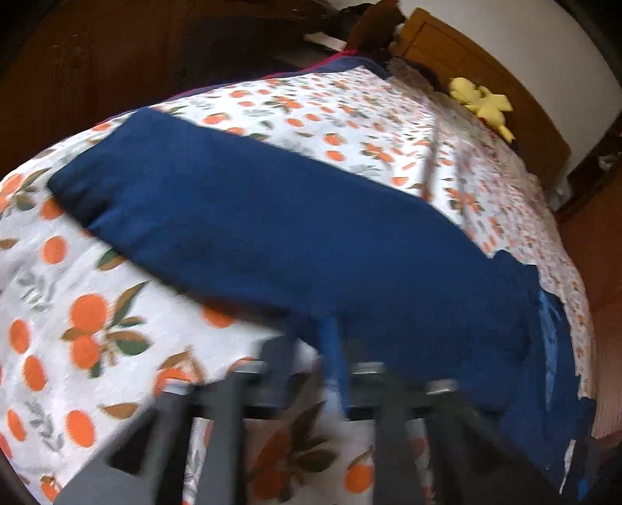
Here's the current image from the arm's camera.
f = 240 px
The distance between the lens and the outstretched sleeve at x=272, y=218 is 15.3 centimeters.
The estimated depth of the point at x=180, y=192 from the camera is 13.9 centimeters.
The point at x=142, y=99 has a depth from the camera of 47.4 centimeters.
